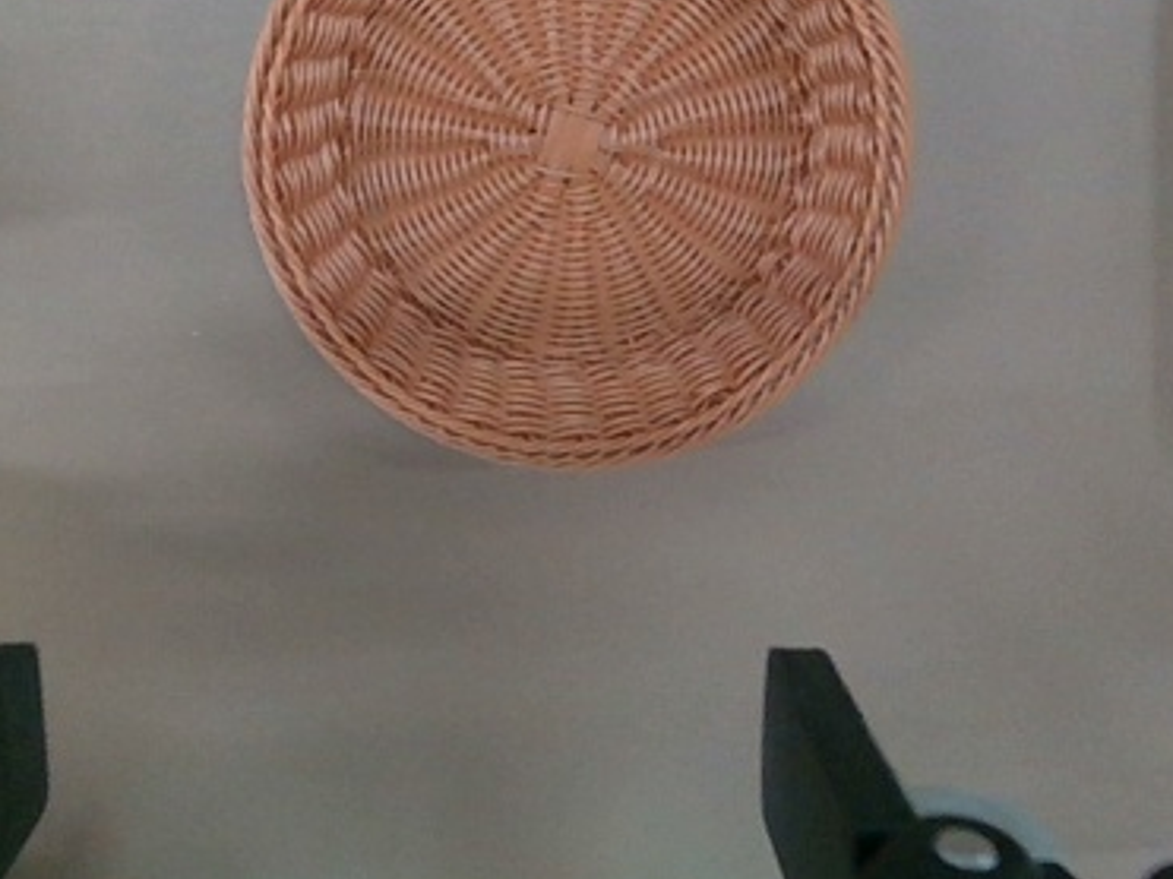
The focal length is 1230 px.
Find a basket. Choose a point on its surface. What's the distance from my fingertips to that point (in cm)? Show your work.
Where the fingertips would meet: at (414, 665), depth ≈ 16.3 cm
Basket: at (577, 121), depth ≈ 57.9 cm
Forward = object depth - fingertip depth = 57.9 - 16.3 = 41.6 cm
Right of the fingertips ≈ 4.6 cm
Down from the fingertips ≈ -12.3 cm
Distance = √(forward² + right² + down²) = √(41.6² + 4.6² + (-12.3)²) = 43.6 cm
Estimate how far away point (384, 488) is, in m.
0.630
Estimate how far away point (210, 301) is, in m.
0.612
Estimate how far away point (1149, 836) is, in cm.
66.3
